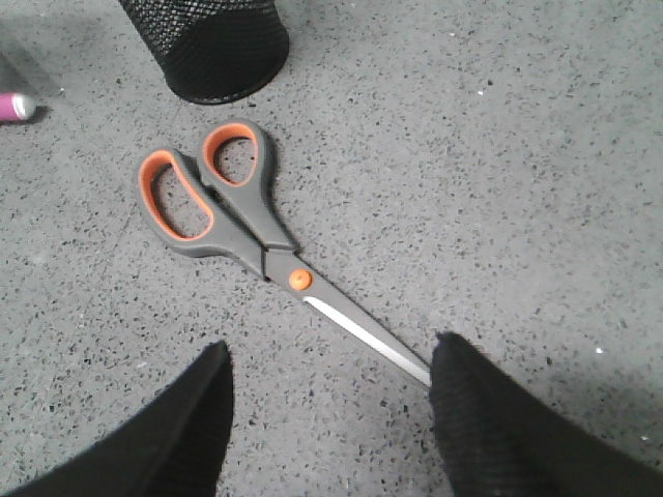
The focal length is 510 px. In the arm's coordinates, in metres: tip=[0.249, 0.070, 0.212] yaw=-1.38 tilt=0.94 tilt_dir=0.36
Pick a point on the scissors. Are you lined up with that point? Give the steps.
Scissors: pixel (244, 230)
Spot straight below the gripper: (396, 448)
Gap right in the image ≈ -0.064 m
Gap up in the image ≈ 0.104 m
Image right, in the arm's axes = (cos(yaw), sin(yaw)) = (cos(-1.38), sin(-1.38)) = (0.190, -0.982)
Image up, in the arm's axes = (-sin(yaw), cos(yaw)) = (0.982, 0.190)
Move = gap right × image right + gap up × image up = -0.064 × (0.190, -0.982) + 0.104 × (0.982, 0.190) = (0.090, 0.083) m
Goal = tip + move = (0.249, 0.070) + (0.090, 0.083) = (0.339, 0.153) m
Distance to move = √(0.090² + 0.083²) = 0.122 m
Lined up (within 0.02 m)? 0.122 ≥ 0.02, so no
